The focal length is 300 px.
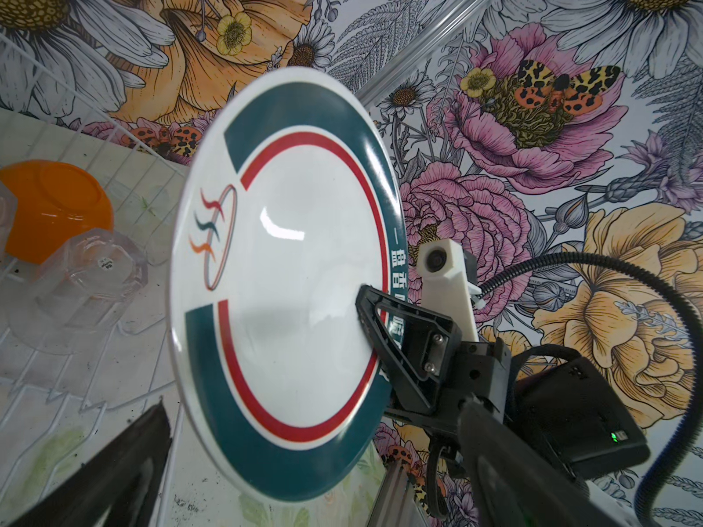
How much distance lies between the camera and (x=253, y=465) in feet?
0.350

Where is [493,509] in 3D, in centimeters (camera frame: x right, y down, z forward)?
(3.8, 6.3, 8.9)

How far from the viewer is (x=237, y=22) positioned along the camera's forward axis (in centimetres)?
41.5

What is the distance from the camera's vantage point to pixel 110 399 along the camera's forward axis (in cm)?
28.2

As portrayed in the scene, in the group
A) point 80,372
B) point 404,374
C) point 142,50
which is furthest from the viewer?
point 142,50

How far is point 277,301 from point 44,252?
284 millimetres

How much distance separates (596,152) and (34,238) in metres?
0.828

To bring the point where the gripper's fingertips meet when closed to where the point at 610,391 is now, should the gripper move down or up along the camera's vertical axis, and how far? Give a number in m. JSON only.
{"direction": "down", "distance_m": 0.031}

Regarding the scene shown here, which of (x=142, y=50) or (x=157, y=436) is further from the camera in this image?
(x=142, y=50)

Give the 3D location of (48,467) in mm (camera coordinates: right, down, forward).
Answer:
(-254, 160, 223)

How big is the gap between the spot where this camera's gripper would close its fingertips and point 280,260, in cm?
6.5

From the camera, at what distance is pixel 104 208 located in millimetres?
287

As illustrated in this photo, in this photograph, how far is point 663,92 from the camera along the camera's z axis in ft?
1.833

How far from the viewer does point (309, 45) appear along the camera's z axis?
521mm

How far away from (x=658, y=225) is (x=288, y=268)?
0.696 meters

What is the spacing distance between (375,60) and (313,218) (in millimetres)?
642

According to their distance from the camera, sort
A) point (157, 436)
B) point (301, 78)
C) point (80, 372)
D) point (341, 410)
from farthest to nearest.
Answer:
point (80, 372) > point (341, 410) > point (301, 78) > point (157, 436)

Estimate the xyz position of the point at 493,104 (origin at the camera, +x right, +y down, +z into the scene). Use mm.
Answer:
(286, -308, 643)

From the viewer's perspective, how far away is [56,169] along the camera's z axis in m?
0.260

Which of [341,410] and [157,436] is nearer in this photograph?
[157,436]

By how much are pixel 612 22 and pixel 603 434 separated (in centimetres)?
68.6

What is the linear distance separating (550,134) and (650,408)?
48.2cm

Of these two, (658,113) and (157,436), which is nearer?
(157,436)

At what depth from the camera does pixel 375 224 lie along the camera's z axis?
0.658 ft

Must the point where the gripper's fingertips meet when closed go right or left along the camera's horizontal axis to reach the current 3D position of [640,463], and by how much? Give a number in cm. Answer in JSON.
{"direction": "right", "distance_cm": 19.5}

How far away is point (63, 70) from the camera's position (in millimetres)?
334

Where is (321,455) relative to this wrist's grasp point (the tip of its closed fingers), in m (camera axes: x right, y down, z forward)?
(-0.003, 0.039, 0.051)
